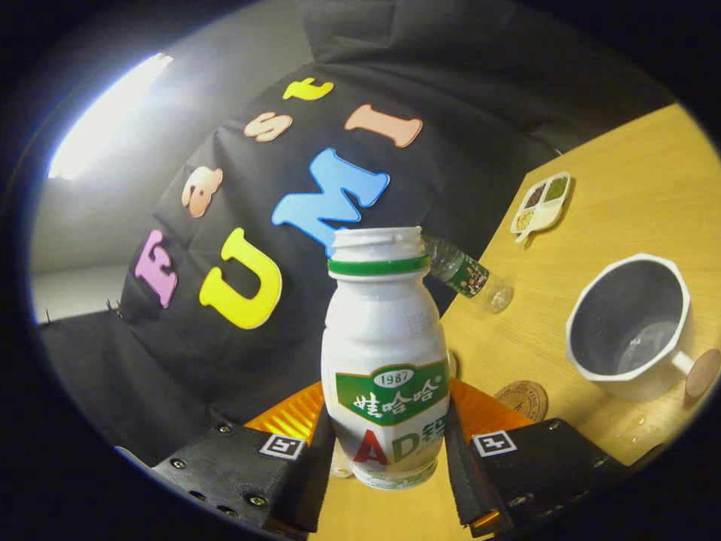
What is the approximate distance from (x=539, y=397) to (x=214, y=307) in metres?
0.88

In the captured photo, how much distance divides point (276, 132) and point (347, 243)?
1.01 metres

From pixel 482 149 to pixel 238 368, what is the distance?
1206 mm

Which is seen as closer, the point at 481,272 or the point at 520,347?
the point at 520,347

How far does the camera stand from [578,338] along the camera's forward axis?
88 millimetres

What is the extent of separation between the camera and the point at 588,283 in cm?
16.9

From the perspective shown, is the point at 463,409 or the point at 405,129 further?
the point at 405,129

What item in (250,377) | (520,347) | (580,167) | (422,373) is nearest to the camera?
(422,373)

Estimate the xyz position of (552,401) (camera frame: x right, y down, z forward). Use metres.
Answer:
(0.156, 0.127, 0.130)

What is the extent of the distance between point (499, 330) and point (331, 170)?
723 millimetres

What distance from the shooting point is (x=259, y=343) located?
2.293 ft

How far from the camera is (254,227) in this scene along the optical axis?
75.6 cm

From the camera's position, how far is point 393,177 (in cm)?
72.8

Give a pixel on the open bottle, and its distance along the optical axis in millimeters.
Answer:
[385, 353], 82 millimeters

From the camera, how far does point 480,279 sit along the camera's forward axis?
1.017ft

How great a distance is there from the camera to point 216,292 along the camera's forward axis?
2.411ft

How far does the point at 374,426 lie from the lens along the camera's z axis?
82 millimetres

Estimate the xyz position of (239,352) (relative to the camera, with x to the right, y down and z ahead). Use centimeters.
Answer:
(-40.9, 29.7, 70.2)
